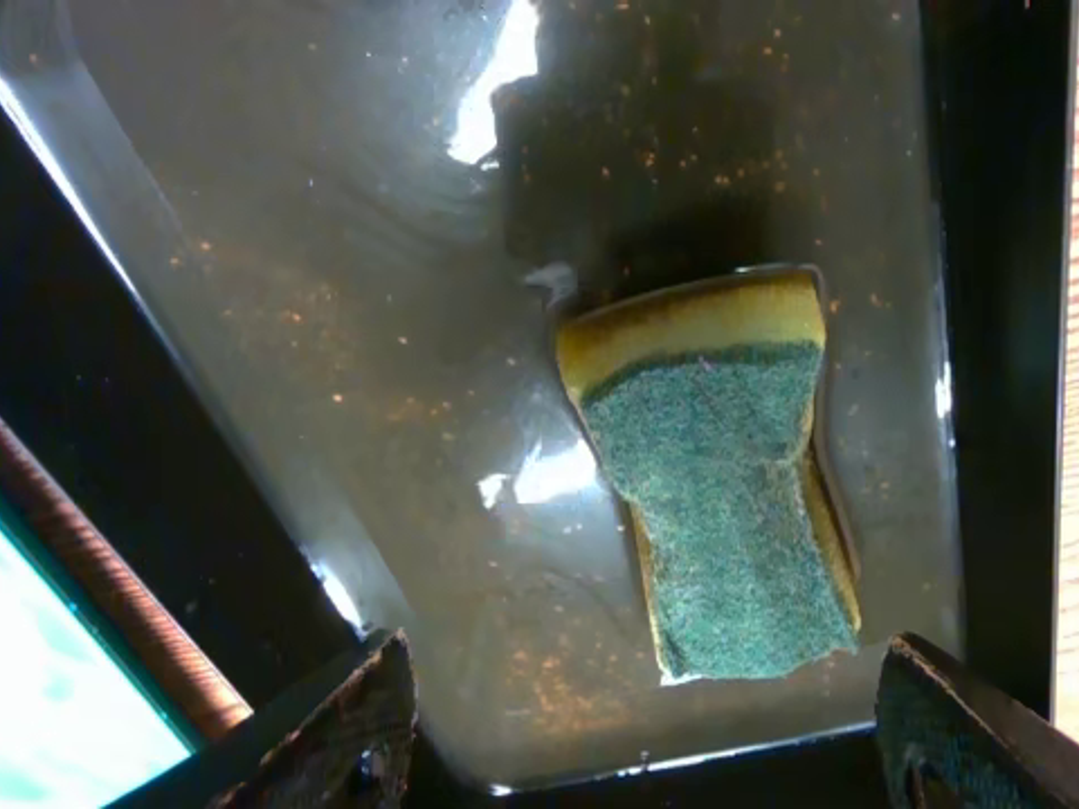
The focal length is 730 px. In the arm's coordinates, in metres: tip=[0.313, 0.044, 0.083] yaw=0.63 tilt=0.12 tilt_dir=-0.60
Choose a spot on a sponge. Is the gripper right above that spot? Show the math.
Sponge: at (729, 506)
Going straight down, the gripper lands at: (632, 419)
Error right in the picture ≈ 0.021 m
Error up in the picture ≈ -0.023 m
Picture right, in the arm's axes = (cos(yaw), sin(yaw)) = (cos(0.63), sin(0.63)) = (0.808, 0.589)
Picture up, in the arm's axes = (-sin(yaw), cos(yaw)) = (-0.589, 0.808)
Move = error right × picture right + error up × picture up = 0.021 × (0.808, 0.589) + (-0.023) × (-0.589, 0.808) = (0.031, -0.006) m
New position = tip + move = (0.313, 0.044) + (0.031, -0.006) = (0.344, 0.038) m
Distance to move = √(0.031² + (-0.006)²) = 0.032 m
Lined up (within 0.02 m)? 0.032 ≥ 0.02, so no
